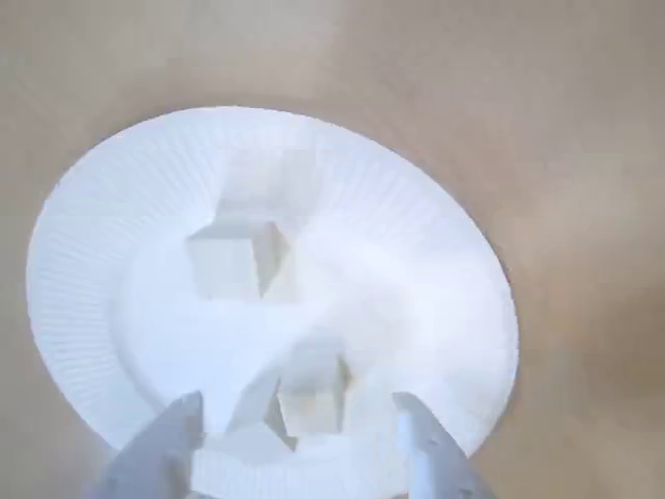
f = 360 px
Q: Which has more distance from the camera: the spot at pixel (x=520, y=28) or the spot at pixel (x=381, y=310)?
A: the spot at pixel (x=381, y=310)
Q: How far would I have to move to get from the spot at pixel (x=520, y=28) to the spot at pixel (x=405, y=278) in a straight line?
A: ~7.9 cm
Q: Is the spot at pixel (x=516, y=96) further away from the camera than the spot at pixel (x=275, y=314)?
A: no
Q: Depth of the spot at pixel (x=405, y=278) from the viewer?
A: ~13.2 cm
Q: Report the depth value at the spot at pixel (x=221, y=145).
A: ~11.7 cm
